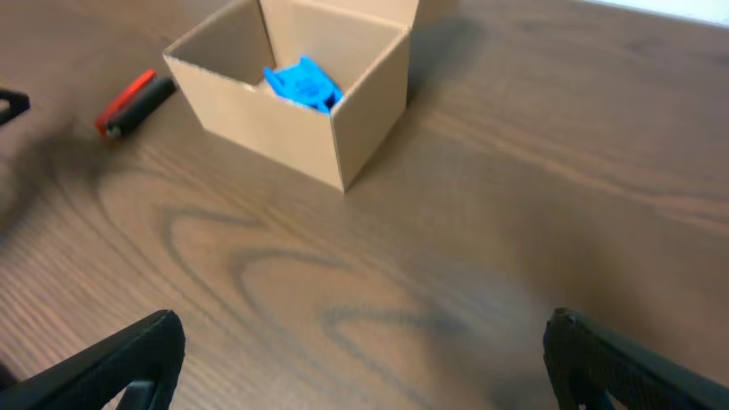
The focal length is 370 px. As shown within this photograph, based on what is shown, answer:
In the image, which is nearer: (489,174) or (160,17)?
(489,174)

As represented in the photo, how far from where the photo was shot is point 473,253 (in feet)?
1.047

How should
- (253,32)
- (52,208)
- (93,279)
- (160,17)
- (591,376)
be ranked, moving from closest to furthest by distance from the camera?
1. (591,376)
2. (93,279)
3. (52,208)
4. (253,32)
5. (160,17)

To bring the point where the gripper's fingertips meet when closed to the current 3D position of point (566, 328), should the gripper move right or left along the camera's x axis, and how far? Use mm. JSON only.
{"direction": "right", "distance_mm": 48}

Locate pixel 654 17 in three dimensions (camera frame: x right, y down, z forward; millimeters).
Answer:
(398, -252, 497)

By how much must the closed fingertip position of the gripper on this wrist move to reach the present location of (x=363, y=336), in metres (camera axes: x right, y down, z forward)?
(0.002, 0.068, 0.190)

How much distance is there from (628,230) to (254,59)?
0.431m

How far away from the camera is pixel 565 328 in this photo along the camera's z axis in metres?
0.086

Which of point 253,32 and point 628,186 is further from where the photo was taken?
point 253,32

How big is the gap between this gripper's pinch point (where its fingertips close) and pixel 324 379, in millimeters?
200

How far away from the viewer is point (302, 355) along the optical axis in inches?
11.00

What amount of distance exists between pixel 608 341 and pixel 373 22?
1.144ft

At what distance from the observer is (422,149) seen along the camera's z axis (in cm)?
38.9

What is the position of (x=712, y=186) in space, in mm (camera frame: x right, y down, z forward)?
(328, -16, 342)

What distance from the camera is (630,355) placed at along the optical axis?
0.067 meters

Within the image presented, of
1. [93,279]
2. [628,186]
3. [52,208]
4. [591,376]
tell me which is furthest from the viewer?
[52,208]

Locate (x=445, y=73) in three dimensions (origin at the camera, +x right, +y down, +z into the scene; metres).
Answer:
(0.105, -0.161, 0.456)

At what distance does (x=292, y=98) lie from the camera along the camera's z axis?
0.384 meters

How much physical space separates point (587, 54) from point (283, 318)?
47.8cm

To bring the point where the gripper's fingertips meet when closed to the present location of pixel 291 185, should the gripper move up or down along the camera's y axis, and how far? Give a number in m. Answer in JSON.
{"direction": "up", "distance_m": 0.053}

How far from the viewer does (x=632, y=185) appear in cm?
34.8

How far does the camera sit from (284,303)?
0.996 feet

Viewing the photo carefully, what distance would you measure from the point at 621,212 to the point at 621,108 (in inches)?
5.67

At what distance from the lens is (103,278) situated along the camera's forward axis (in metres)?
0.325

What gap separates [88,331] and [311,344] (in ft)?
0.608

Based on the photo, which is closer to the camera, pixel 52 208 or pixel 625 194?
pixel 625 194

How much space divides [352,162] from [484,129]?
0.156 m
